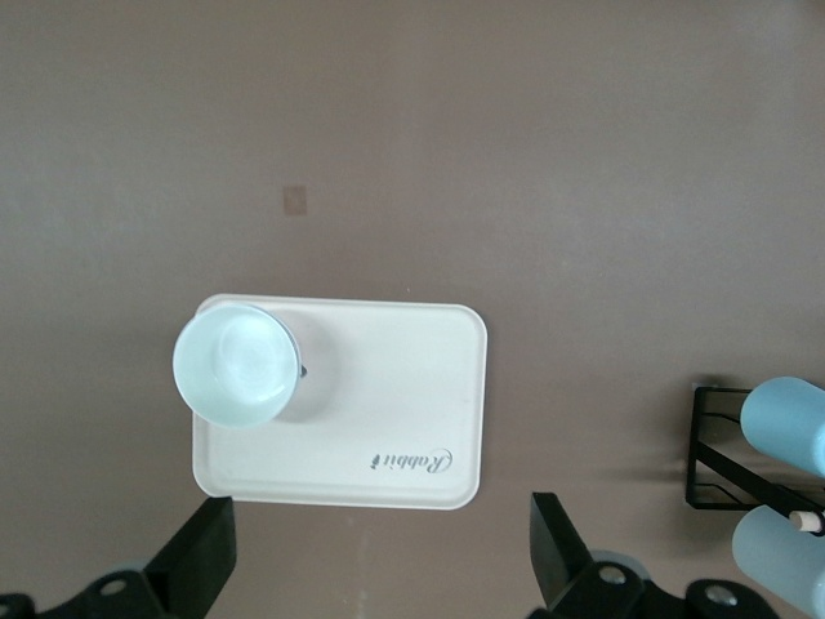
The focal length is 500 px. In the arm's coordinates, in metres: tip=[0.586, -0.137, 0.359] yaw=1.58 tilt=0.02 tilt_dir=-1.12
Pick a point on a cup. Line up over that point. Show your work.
Cup: at (236, 357)
Where the gripper would land: (412, 340)
Offset right in the picture: about -0.183 m
Offset up in the picture: about -0.012 m
Picture right, in the arm's axes = (cos(yaw), sin(yaw)) = (cos(1.58), sin(1.58)) = (-0.009, 1.000)
Picture up, in the arm's axes = (-sin(yaw), cos(yaw)) = (-1.000, -0.009)
Move = offset right * picture right + offset up * picture up = -0.183 * (-0.009, 1.000) + (-0.012) * (-1.000, -0.009) = (0.014, -0.183) m
New position = tip + move = (0.586, -0.137) + (0.014, -0.183) = (0.600, -0.320) m
Length of the move = sqrt(0.014^2 + (-0.183)^2) = 0.184 m
Lined up already (within 0.02 m)? 0.184 >= 0.02, so no
